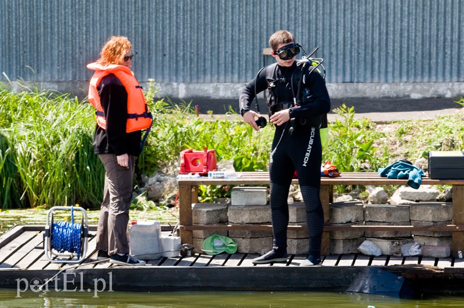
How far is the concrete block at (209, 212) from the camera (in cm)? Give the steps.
Endpoints: (192, 213), (227, 213)
Physical span: about 33.7 cm
Apparent span = 227 - 192 = 35 px
Focal length: about 1520 px
Depth = focal length * physical span / apparent span = 1520 * 33.7 / 35 = 1463.5 cm
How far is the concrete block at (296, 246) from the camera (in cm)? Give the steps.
Endpoints: (287, 246), (308, 246)
Physical span: about 20.4 cm
Apparent span = 308 - 287 = 21 px
Depth = focal length * physical span / apparent span = 1520 * 20.4 / 21 = 1476.6 cm
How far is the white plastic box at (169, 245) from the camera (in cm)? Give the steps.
Endpoints: (170, 235), (170, 257)
Physical span: about 20.3 cm
Apparent span = 257 - 235 = 22 px
Depth = focal length * physical span / apparent span = 1520 * 20.3 / 22 = 1402.5 cm
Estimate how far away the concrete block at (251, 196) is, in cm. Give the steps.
Endpoints: (231, 196), (267, 196)
Physical span: about 35.1 cm
Apparent span = 267 - 231 = 36 px
Depth = focal length * physical span / apparent span = 1520 * 35.1 / 36 = 1482.0 cm
